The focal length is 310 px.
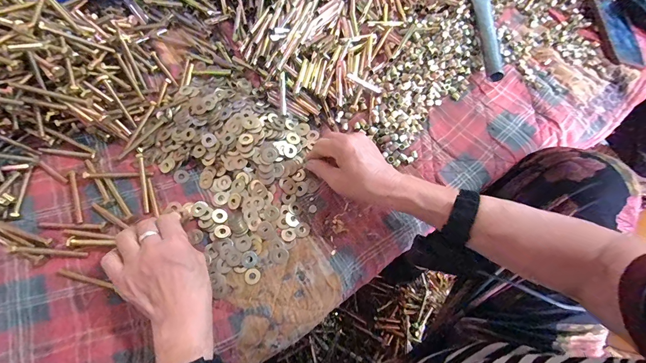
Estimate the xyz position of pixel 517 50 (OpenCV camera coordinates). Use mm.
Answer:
(342, -231, 537)

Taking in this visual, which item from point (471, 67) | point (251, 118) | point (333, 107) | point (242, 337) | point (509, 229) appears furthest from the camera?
point (471, 67)

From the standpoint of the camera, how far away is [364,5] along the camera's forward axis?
573mm

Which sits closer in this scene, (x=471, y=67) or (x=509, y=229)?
(x=509, y=229)

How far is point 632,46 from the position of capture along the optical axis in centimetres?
54.7

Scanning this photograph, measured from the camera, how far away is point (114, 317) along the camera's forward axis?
351 mm

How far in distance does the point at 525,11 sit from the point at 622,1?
17.8cm

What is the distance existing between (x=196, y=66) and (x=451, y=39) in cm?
43.3

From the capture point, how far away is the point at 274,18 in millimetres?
496

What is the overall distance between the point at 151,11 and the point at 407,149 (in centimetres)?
50.8

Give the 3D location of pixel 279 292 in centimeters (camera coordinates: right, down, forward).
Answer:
(-5.3, 13.4, 36.9)

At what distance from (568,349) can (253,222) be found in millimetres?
417

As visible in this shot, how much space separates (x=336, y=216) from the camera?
411 millimetres

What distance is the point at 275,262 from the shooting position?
0.38 m

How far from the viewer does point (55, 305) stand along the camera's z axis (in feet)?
1.16

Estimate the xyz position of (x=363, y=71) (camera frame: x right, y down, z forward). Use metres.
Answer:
(0.066, -0.177, 0.491)

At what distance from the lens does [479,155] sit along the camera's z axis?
45.1 cm

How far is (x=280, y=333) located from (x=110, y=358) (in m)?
0.18

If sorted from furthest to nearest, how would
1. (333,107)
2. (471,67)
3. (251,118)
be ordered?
(471,67)
(333,107)
(251,118)

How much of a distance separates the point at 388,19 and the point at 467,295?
480 mm

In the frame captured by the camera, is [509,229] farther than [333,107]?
No

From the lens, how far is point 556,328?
0.37 metres
